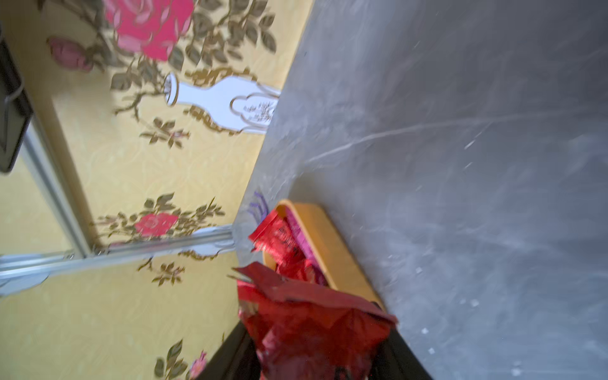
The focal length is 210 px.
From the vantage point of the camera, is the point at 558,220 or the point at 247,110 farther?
the point at 247,110

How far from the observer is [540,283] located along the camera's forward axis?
151 mm

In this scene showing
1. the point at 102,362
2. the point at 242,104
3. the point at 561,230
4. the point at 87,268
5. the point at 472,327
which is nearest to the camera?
the point at 561,230

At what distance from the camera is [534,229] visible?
153 millimetres

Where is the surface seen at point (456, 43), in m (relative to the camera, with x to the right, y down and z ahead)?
(0.140, -0.125, 0.192)

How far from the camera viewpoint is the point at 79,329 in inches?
22.75

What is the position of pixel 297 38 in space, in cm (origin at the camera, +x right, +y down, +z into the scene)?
(-1.2, -28.4, 43.1)

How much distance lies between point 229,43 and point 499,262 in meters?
0.49

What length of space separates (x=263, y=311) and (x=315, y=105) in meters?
0.34

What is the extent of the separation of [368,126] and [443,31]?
0.11 meters

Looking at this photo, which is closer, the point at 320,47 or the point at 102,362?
the point at 320,47

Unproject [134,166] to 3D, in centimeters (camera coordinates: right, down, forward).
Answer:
(-39.9, -5.2, 51.3)

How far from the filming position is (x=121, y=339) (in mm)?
596

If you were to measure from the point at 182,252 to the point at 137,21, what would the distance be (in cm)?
67.1

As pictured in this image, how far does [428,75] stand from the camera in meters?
0.21

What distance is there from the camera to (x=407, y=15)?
230mm

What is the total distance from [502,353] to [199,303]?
30.93 inches

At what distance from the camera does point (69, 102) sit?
1.254ft

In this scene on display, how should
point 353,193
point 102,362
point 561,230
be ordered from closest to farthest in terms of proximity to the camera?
point 561,230 < point 353,193 < point 102,362

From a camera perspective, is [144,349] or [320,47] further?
[144,349]

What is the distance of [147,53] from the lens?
370 millimetres

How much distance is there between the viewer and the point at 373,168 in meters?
0.27

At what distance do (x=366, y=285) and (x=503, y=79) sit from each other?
0.782 ft
